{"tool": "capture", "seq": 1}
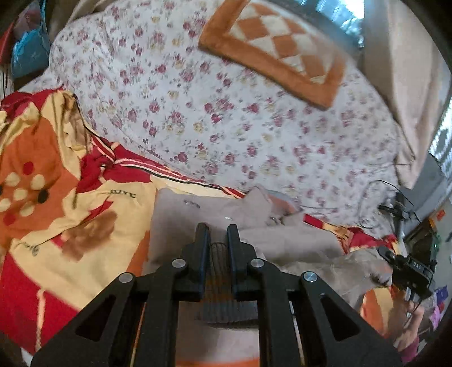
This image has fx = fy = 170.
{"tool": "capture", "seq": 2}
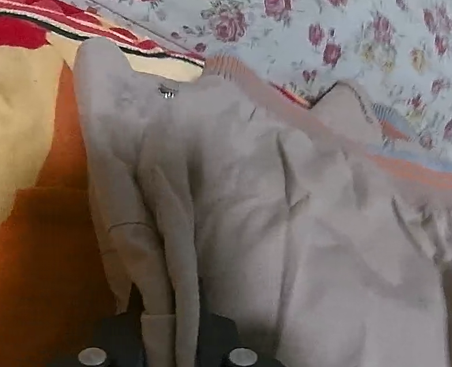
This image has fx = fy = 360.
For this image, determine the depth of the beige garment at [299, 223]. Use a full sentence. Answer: Seen from the camera, the beige garment at [299, 223] lies at a depth of 5.5 in.
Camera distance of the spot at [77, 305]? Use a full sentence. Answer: The camera sees the spot at [77, 305] at a depth of 4.8 in.
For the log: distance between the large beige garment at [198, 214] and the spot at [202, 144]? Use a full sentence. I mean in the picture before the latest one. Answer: Taking depth into account, the large beige garment at [198, 214] and the spot at [202, 144] are 6.8 in apart.
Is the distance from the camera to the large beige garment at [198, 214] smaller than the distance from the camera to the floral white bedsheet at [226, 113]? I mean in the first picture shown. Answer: yes
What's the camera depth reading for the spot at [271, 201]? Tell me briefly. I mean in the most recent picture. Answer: The scene depth at the spot at [271, 201] is 5.6 in.
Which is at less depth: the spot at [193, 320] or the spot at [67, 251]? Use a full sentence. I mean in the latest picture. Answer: Of the spot at [67, 251] and the spot at [193, 320], the one nearer the lens is the spot at [193, 320].
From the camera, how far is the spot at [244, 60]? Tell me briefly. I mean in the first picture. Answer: The scene depth at the spot at [244, 60] is 13.3 in.
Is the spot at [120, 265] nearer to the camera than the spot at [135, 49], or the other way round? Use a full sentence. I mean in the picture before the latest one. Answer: Looking at the spot at [135, 49] and the spot at [120, 265], the camera sits closer to the spot at [120, 265].
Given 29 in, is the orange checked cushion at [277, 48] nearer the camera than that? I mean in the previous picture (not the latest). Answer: yes
